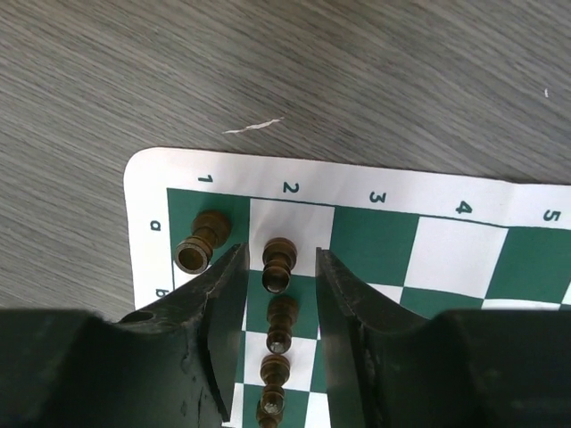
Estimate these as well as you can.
**What's the camera depth reading for the surface at 433,127?
A. 4 centimeters B. 25 centimeters C. 8 centimeters D. 14 centimeters**
D.

**Where along the depth axis is the surface at 478,226, counting from the camera?
A. 7 centimeters B. 70 centimeters C. 15 centimeters D. 32 centimeters**
C.

**Need to know if the surface at 101,86 is further from the camera than the surface at 426,294.
A. No B. Yes**
A.

**From where the camera sits, does the surface at 467,77 lie nearer than the surface at 0,230?
A. No B. Yes**
B.

